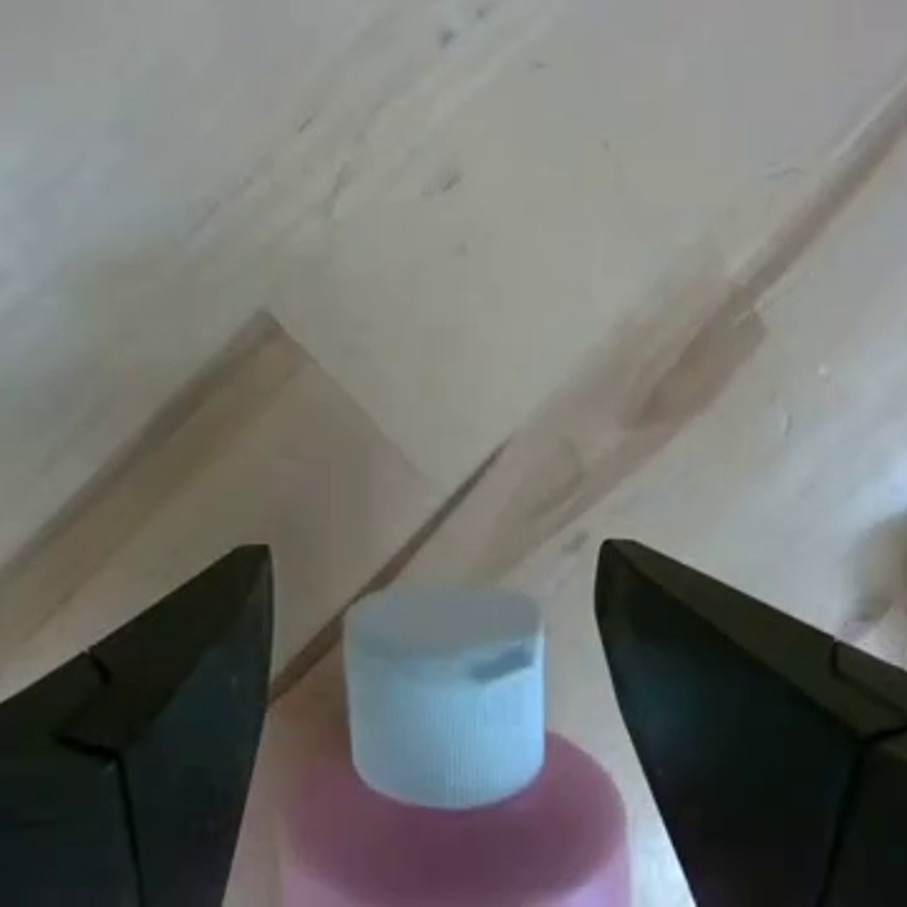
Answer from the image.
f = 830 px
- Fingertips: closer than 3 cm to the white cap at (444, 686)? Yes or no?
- yes
